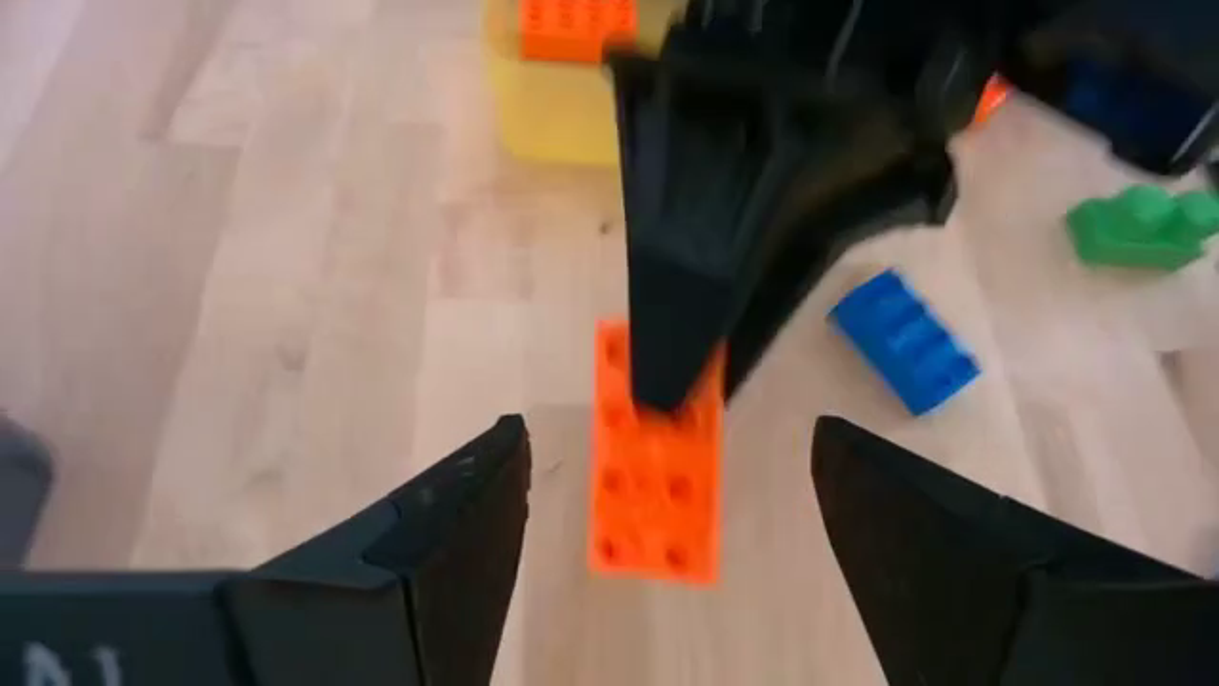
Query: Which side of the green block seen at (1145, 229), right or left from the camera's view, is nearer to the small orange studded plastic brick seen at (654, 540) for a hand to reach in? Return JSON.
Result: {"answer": "left"}
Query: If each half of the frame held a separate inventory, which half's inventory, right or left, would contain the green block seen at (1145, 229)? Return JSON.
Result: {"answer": "right"}
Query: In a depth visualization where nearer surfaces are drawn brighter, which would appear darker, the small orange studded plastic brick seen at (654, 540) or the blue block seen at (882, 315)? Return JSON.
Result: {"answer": "the blue block"}
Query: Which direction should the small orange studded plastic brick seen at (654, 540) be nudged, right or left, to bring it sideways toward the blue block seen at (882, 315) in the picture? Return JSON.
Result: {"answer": "right"}
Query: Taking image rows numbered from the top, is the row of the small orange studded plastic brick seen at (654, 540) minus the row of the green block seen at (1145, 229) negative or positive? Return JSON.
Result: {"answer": "positive"}
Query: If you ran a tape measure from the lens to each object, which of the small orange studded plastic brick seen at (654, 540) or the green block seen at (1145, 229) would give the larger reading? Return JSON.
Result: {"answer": "the green block"}
